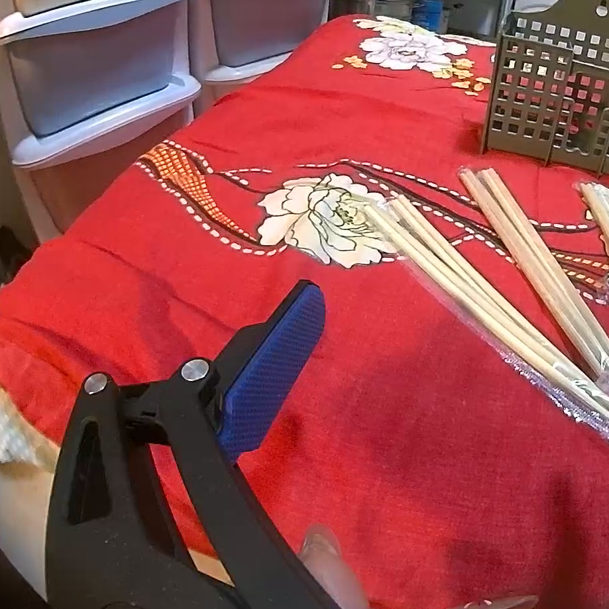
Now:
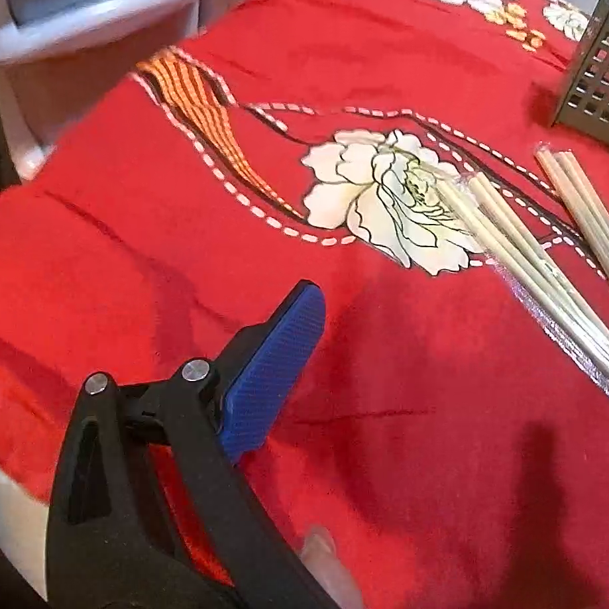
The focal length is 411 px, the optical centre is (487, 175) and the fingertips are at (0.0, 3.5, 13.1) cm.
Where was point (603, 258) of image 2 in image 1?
[512, 246]
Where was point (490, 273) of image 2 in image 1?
[398, 266]
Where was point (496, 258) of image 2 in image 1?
[406, 255]
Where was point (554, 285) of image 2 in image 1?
[456, 271]
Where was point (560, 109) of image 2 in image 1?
[486, 136]
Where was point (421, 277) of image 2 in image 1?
[337, 270]
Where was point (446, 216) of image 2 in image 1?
[368, 230]
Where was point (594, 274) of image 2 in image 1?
[502, 260]
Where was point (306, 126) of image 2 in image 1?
[263, 181]
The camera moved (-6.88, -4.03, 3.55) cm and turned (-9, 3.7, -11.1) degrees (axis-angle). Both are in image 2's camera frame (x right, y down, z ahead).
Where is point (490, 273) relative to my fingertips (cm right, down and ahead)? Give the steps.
In image 1: (398, 266)
Lens distortion: small
Without the rotation = (398, 266) rotated by (9, -3.7, 11.1) degrees = (362, 180)
Shift in x = 362 − 490 = -128 px
Pixels from centre = 362 − 487 = -125 px
Depth = (focal length × move right − pixels from centre × move ahead) ÷ shift = (411 × (-6.88) − (-125) × 3.55) ÷ (-128) = (-2827.68 − (-443.75)) ÷ (-128) = -2383.93 ÷ (-128) = 18.6 cm
Right of the camera = (x − centre x) × depth ÷ focal length = (490 − 487) × 18.6 ÷ 411 = 0.1 cm
Down from the camera = (y − centre y) × depth ÷ focal length = (273 − 175) × 18.6 ÷ 411 = 4.4 cm
From the fingertips = (right, down, depth) − fingertips = (0.1, 4.4, 18.6) − (0.0, 3.5, 13.1) = (0.1, 0.9, 5.5) cm
Between the fingers? no
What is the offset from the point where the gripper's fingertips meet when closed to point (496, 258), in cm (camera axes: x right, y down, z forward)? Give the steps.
In image 1: (406, 255)
Lens distortion: small
Without the rotation = (406, 255) rotated by (9, -3.7, 11.1) degrees = (372, 171)
Shift in x = 372 − 496 = -124 px
Pixels from centre = 372 − 487 = -115 px
Depth = (focal length × move right − pixels from centre × move ahead) ÷ shift = (411 × (-6.88) − (-115) × 3.55) ÷ (-124) = (-2827.68 − (-408.25)) ÷ (-124) = -2419.43 ÷ (-124) = 19.5 cm
Right of the camera = (x − centre x) × depth ÷ focal length = (496 − 487) × 19.5 ÷ 411 = 0.4 cm
Down from the camera = (y − centre y) × depth ÷ focal length = (258 − 175) × 19.5 ÷ 411 = 3.9 cm
From the fingertips = (right, down, depth) − fingertips = (0.4, 3.9, 19.5) − (0.0, 3.5, 13.1) = (0.4, 0.4, 6.4) cm
Between the fingers? no
